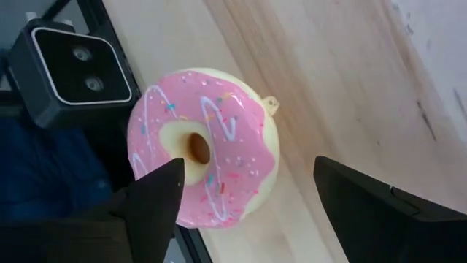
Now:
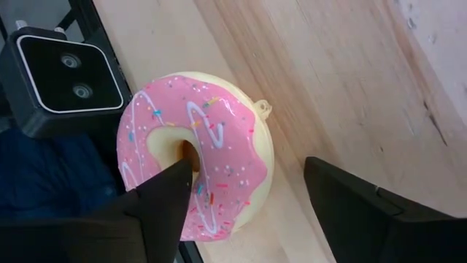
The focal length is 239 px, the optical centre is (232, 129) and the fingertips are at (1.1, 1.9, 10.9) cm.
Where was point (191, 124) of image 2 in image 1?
[204, 118]
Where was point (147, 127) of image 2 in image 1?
[159, 120]
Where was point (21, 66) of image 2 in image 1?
[37, 58]
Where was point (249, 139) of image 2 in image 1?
[259, 133]
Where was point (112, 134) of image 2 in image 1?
[119, 127]
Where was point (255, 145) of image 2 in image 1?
[265, 138]
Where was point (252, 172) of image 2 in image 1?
[261, 163]
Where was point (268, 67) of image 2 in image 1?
[274, 65]
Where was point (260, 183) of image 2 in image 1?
[268, 173]
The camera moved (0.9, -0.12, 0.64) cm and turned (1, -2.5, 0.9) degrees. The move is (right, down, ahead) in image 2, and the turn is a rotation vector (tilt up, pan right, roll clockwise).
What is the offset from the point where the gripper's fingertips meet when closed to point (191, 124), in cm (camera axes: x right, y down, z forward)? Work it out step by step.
Match in image 1: (204, 118)
Lens distortion: small
Without the rotation = (204, 118) rotated by (-1, 2.5, -0.9) degrees = (214, 123)
Parallax in x = 214 − 191 = 23 px
Pixels from centre = 214 − 232 = -18 px
Depth = (focal length × move right − pixels from centre × move ahead) ÷ parallax = (239 × 0.9 − (-18) × 0.64) ÷ 23 = (215.1 − (-11.52)) ÷ 23 = 226.62 ÷ 23 = 9.9 cm
Right of the camera = (x − centre x) × depth ÷ focal length = (191 − 232) × 9.9 ÷ 239 = -1.7 cm
Down from the camera = (y − centre y) × depth ÷ focal length = (124 − 129) × 9.9 ÷ 239 = -0.2 cm
Offset = (right, down, depth) − fingertips = (-1.7, -0.2, 9.9) − (1.1, 1.9, 10.9) = (-2.8, -2.1, -1.0) cm
Is that point where the fingertips would close? no
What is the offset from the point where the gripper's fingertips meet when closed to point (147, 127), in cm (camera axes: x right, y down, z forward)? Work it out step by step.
Match in image 1: (159, 120)
Lens distortion: small
Without the rotation = (159, 120) rotated by (-1, 2.5, -0.9) degrees = (170, 125)
Parallax in x = 170 − 147 = 23 px
Pixels from centre = 170 − 232 = -62 px
Depth = (focal length × move right − pixels from centre × move ahead) ÷ parallax = (239 × 0.9 − (-62) × 0.64) ÷ 23 = (215.1 − (-39.68)) ÷ 23 = 254.78 ÷ 23 = 11.1 cm
Right of the camera = (x − centre x) × depth ÷ focal length = (147 − 232) × 11.1 ÷ 239 = -3.9 cm
Down from the camera = (y − centre y) × depth ÷ focal length = (127 − 129) × 11.1 ÷ 239 = -0.1 cm
Offset = (right, down, depth) − fingertips = (-3.9, -0.1, 11.1) − (1.1, 1.9, 10.9) = (-5.0, -2.0, 0.2) cm
Is that point where the fingertips would close? no
